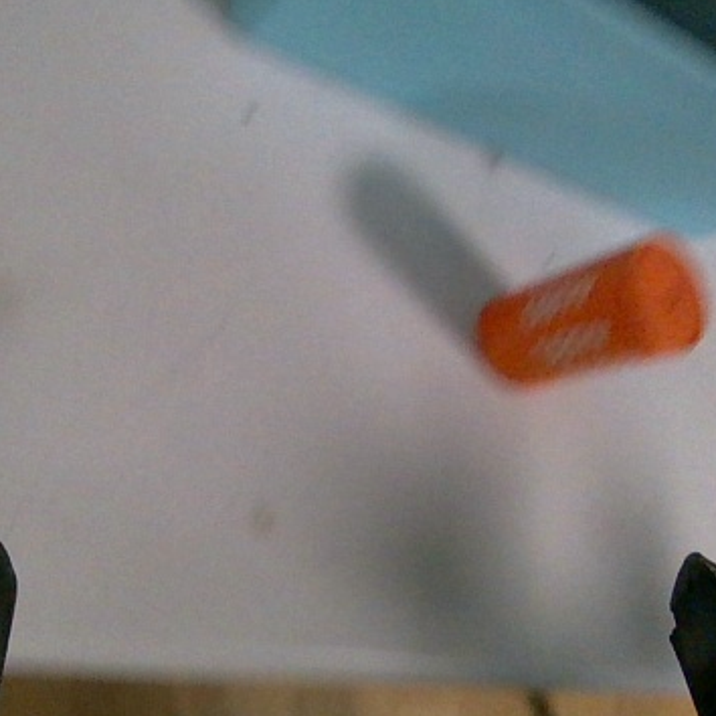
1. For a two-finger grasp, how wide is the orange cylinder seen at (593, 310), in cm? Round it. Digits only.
4
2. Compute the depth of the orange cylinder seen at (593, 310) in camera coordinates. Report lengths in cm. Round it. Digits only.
31
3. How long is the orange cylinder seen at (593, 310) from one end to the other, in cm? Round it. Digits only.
9
